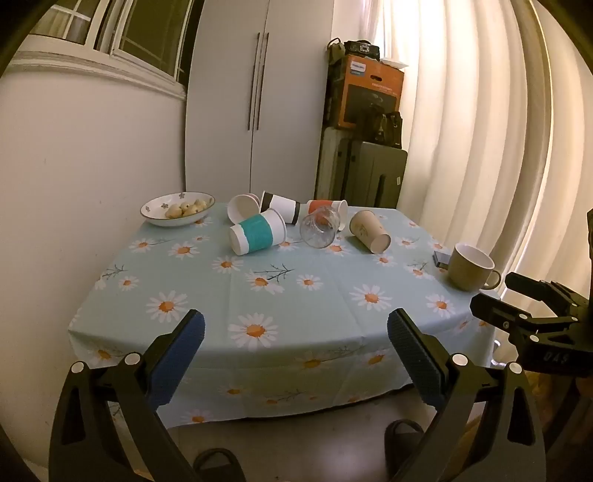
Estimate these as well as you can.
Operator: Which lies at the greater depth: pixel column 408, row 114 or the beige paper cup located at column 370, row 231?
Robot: Pixel column 408, row 114
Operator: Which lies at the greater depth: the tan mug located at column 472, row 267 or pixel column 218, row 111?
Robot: Pixel column 218, row 111
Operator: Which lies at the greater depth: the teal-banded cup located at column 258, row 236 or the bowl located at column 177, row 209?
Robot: The bowl
